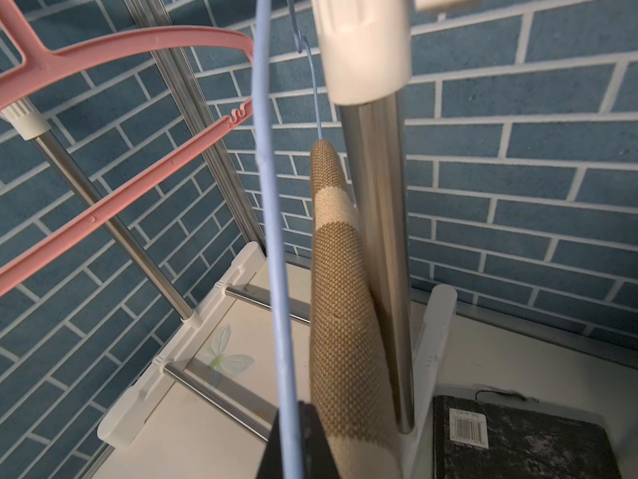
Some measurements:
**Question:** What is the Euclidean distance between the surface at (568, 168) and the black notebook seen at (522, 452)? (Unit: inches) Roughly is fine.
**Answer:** 11 inches

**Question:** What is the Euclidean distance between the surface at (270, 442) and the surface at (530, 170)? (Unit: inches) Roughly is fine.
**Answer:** 14 inches

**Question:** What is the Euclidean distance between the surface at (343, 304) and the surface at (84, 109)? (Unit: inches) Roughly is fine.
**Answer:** 16 inches

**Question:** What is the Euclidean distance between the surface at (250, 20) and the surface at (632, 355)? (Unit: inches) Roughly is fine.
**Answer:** 23 inches

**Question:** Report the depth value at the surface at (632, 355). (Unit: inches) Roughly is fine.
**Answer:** 15 inches

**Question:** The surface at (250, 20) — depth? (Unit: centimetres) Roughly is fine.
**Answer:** 35 centimetres

